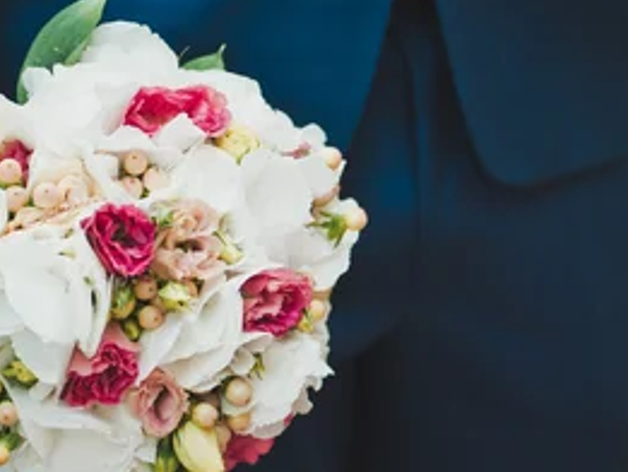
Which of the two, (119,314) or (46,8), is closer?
(119,314)

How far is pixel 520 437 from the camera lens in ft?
4.89

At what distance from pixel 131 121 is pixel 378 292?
29 centimetres

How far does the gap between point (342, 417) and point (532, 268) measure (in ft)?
0.62

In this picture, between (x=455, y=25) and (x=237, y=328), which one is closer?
(x=237, y=328)

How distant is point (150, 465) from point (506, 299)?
1.24ft

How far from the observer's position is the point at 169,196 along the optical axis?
1152 millimetres

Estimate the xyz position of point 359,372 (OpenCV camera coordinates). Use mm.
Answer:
(36, 108, 1496)

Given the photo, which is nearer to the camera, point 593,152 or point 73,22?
point 73,22

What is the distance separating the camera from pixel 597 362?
4.94ft

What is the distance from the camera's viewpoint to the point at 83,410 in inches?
45.2

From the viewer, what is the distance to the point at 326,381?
144cm

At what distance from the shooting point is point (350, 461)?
1.53m

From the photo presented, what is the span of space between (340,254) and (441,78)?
25 centimetres

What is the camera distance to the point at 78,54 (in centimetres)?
125

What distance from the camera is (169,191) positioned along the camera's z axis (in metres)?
1.15

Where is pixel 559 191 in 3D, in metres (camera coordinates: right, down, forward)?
(0.19, -0.03, 1.48)

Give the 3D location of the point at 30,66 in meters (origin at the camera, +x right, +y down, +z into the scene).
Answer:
(-0.19, -0.11, 1.26)

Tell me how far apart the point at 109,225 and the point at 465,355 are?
1.37ft

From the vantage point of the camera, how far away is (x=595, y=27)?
1491 mm

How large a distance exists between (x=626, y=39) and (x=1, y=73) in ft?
1.63
